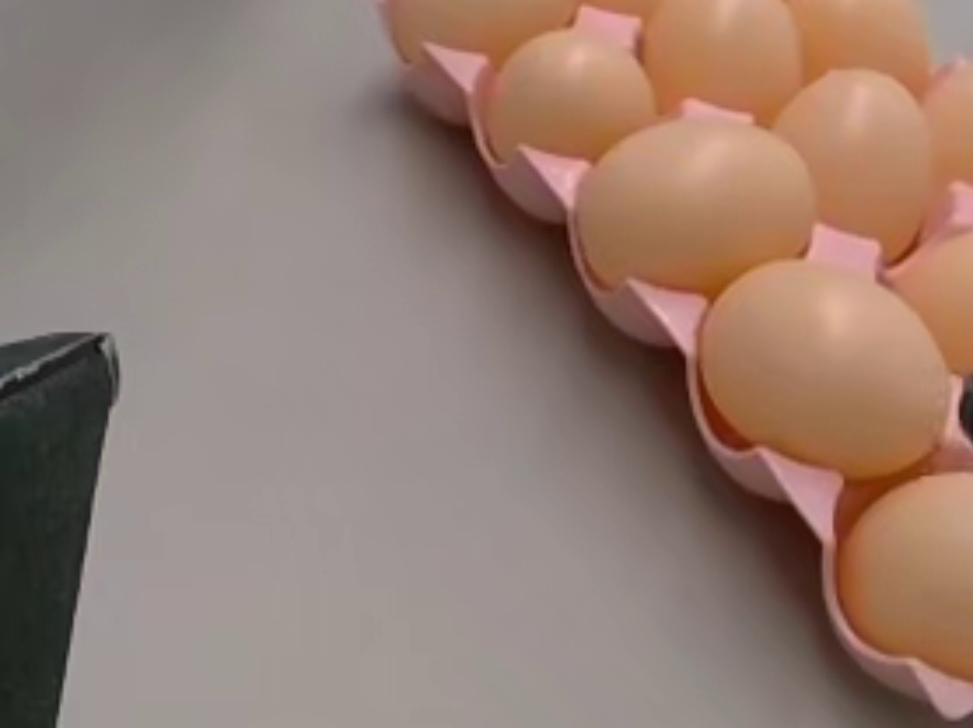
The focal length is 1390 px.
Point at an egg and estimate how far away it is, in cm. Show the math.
Location: (701, 201)
Opposite edges: (575, 206), (813, 206)
Apparent span = 813 − 575 = 238 px
Physical span ≈ 4.8 cm
Depth = focal length × physical span ÷ apparent span = 1390 × 4.8 ÷ 238 = 28.0 cm
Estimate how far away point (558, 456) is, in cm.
28.4
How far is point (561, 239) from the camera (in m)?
0.334
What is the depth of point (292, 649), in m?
0.240
